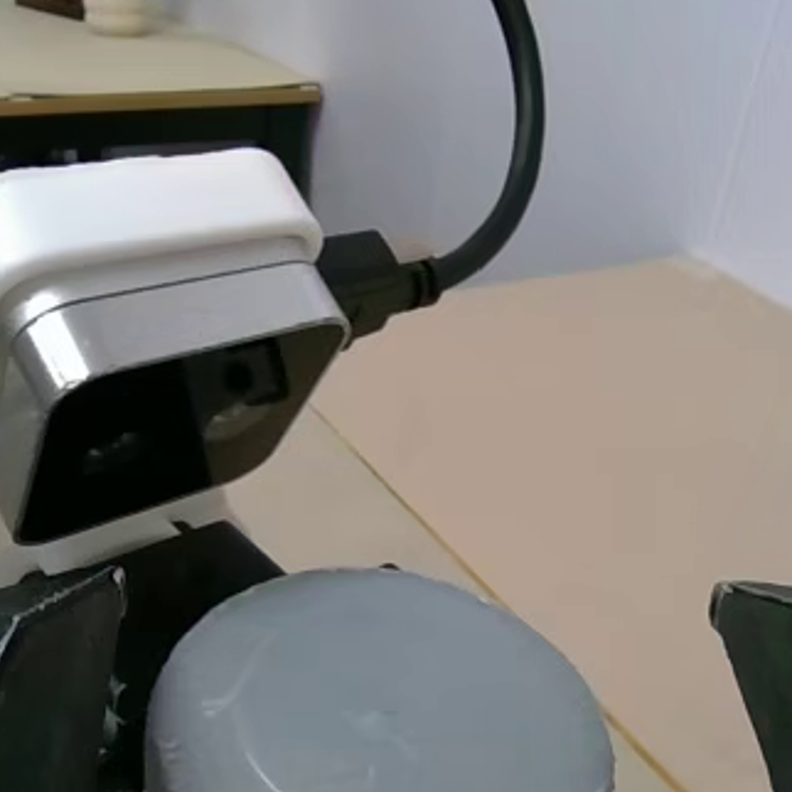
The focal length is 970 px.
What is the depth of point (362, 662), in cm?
10.3
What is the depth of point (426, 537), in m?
0.458
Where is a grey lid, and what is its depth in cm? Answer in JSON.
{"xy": [372, 699], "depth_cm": 9.9}
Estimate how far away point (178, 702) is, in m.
0.097
